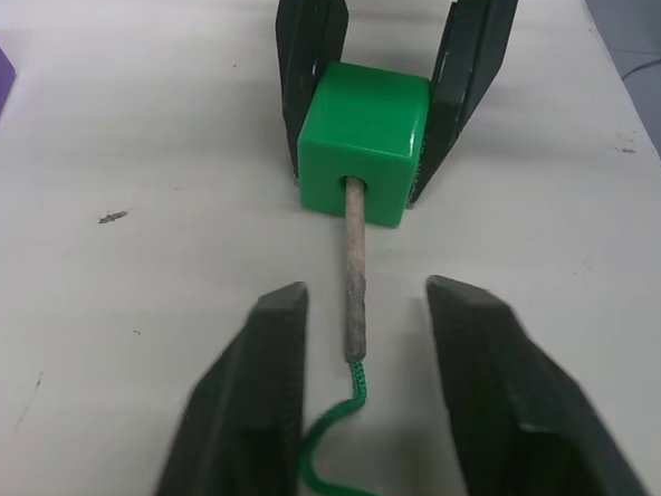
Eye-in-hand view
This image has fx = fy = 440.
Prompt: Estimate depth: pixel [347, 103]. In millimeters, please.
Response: about 106 mm

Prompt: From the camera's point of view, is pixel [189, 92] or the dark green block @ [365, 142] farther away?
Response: pixel [189, 92]

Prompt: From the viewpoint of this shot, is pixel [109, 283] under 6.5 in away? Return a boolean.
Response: true

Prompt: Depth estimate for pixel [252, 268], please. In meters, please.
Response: about 0.112 m

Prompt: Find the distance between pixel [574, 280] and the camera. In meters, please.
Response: about 0.112 m

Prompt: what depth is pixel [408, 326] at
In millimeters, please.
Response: about 103 mm

